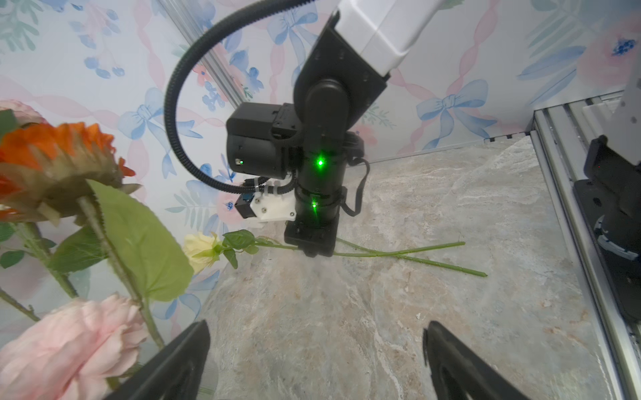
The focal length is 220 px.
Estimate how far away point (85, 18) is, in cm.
46.5
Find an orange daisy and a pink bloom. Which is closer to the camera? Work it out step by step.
Orange daisy: pixel (50, 159), depth ≈ 15.1 cm
Pink bloom: pixel (78, 347), depth ≈ 13.1 cm
Compare the depths: 13.1 < 15.1
Closer: pink bloom
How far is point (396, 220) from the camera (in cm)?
47.5
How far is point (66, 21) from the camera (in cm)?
44.4
